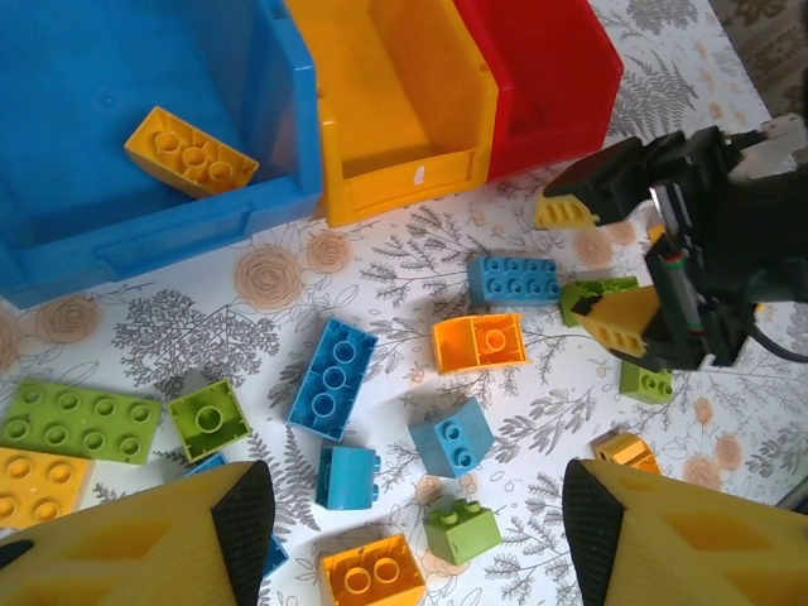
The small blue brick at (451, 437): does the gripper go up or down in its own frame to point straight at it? down
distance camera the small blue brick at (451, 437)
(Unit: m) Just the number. 0.274
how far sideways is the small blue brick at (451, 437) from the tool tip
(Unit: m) 0.022 right
